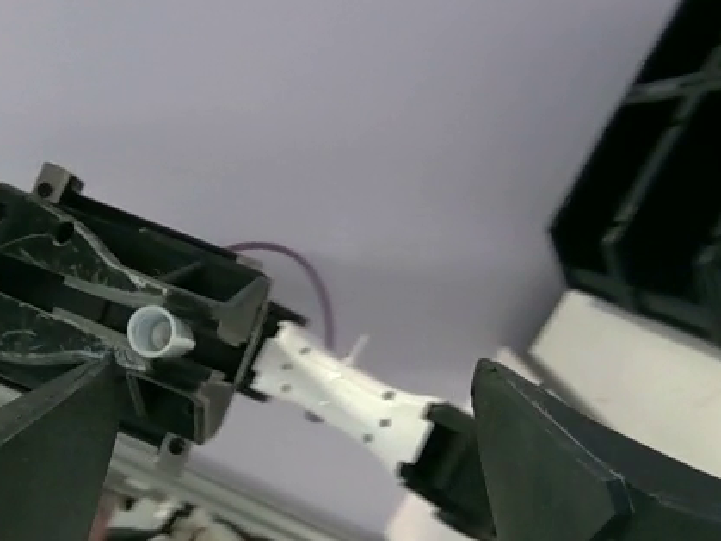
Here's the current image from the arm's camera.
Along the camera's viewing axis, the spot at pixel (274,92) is 68.4 centimeters out.
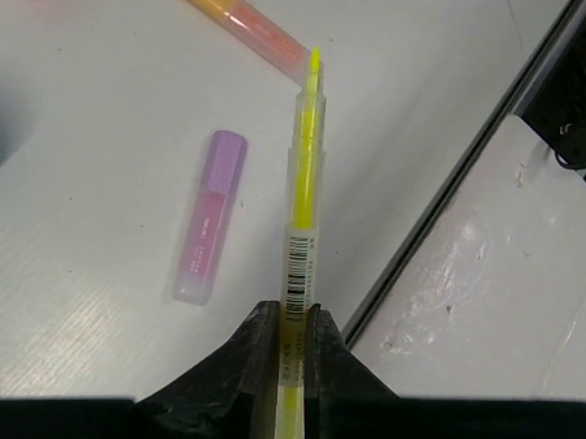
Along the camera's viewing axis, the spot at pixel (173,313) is 32.9 centimeters out.
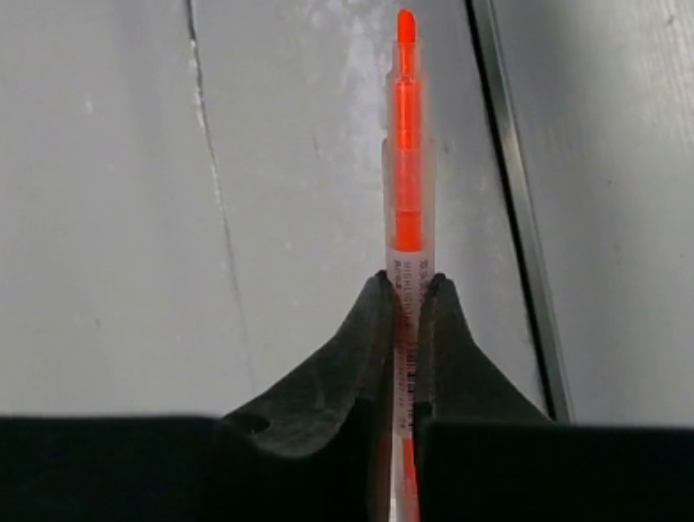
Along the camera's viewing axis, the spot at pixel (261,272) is 36.9 centimeters out.
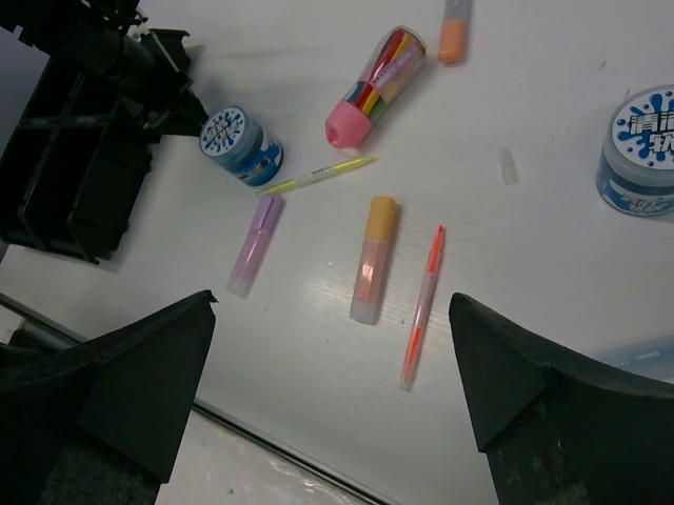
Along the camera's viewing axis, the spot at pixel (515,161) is 36.2 centimeters out.
